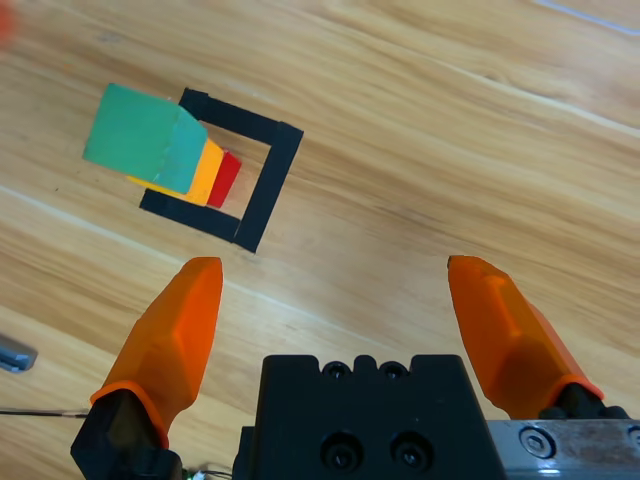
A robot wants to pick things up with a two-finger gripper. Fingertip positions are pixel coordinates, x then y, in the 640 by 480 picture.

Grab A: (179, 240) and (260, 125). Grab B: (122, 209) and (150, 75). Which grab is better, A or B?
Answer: B

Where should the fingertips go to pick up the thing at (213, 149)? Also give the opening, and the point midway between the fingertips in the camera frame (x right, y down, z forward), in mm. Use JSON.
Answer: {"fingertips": [[138, 212], [211, 94]], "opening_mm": 78, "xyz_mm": [-81, -52, 218]}

